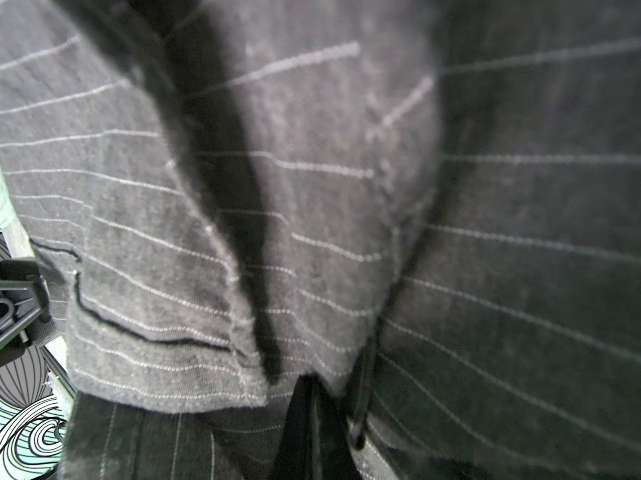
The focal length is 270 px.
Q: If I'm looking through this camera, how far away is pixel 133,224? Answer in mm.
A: I'd estimate 78 mm.
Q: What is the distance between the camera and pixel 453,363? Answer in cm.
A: It's 7.4 cm away.
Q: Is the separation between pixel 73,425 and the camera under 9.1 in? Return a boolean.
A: true
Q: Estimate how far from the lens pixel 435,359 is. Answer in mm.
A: Close to 77 mm.
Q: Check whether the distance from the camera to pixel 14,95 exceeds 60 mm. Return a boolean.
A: true
